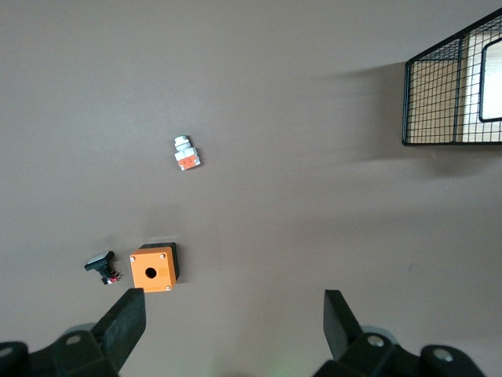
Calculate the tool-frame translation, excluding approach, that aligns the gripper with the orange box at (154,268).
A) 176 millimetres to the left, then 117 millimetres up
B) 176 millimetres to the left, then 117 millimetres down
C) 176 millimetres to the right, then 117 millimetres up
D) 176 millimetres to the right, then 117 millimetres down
B
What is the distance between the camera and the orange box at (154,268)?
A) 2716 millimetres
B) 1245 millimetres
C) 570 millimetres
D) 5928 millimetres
C
